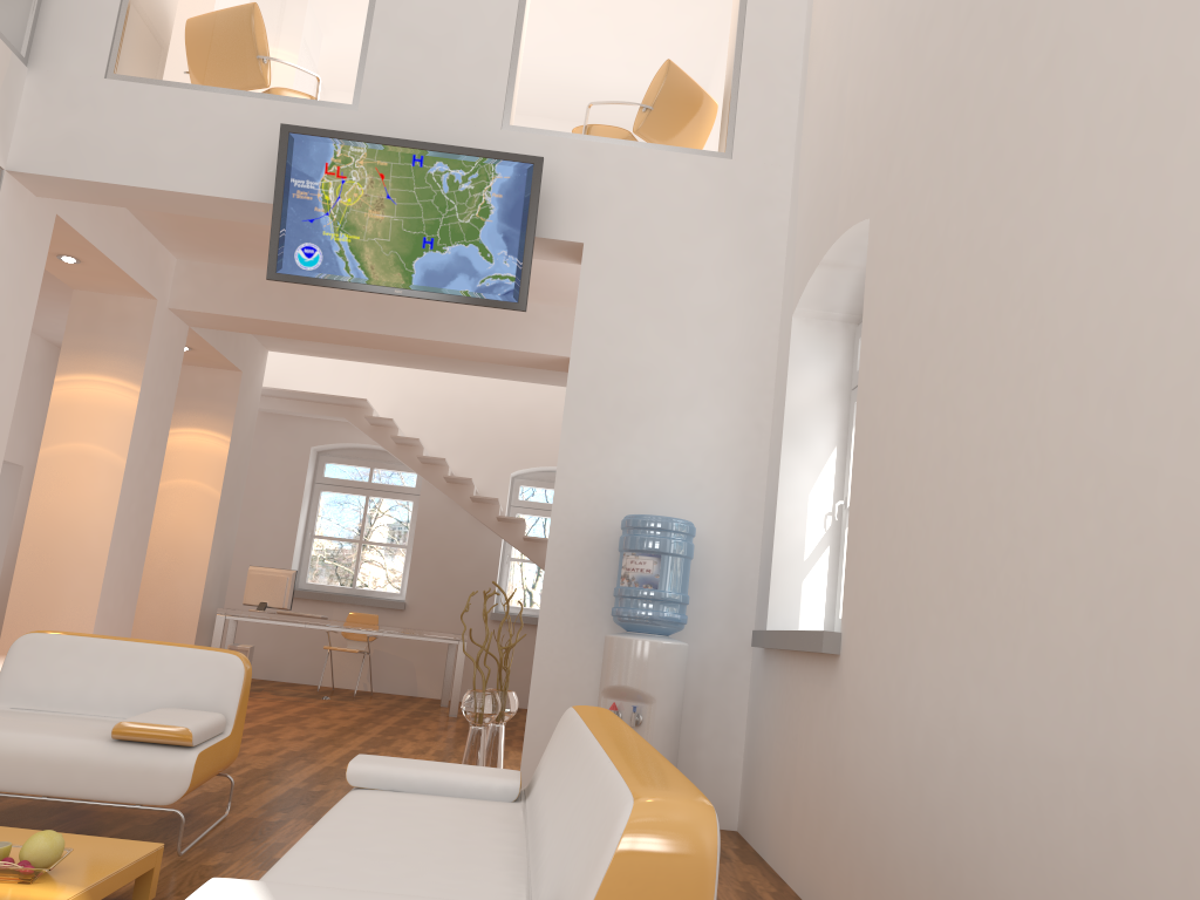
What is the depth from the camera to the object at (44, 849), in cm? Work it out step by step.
Opposite edges: (20, 849), (65, 849)
True span across the line of sight ≈ 11.3 cm
Span in pixels = 65 − 20 = 45 px
Focal length ≈ 1040 px
Depth = focal length × true span / span in pixels = 1040 × 11.3 / 45 = 261.2 cm
